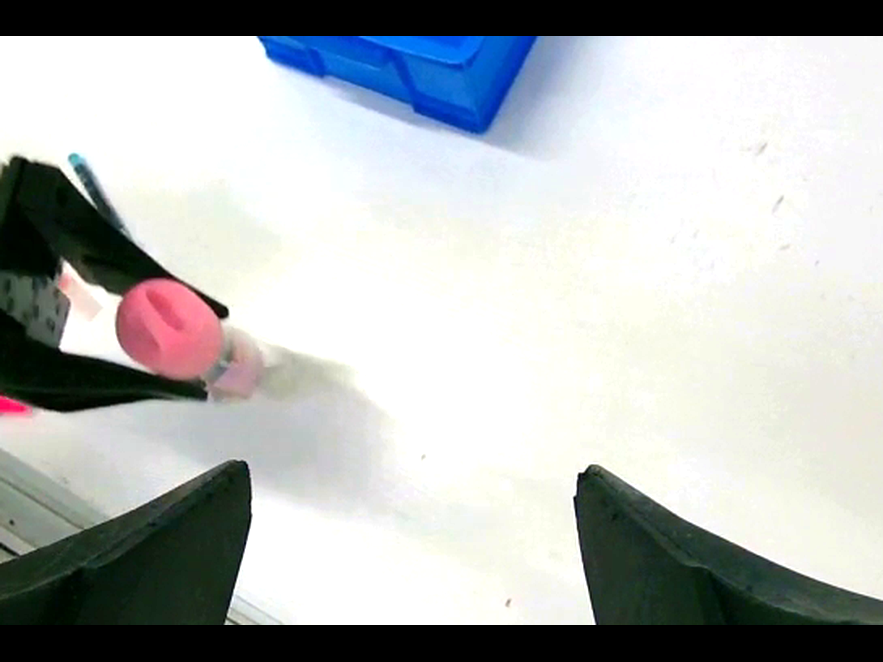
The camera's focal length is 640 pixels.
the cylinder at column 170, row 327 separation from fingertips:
19 centimeters
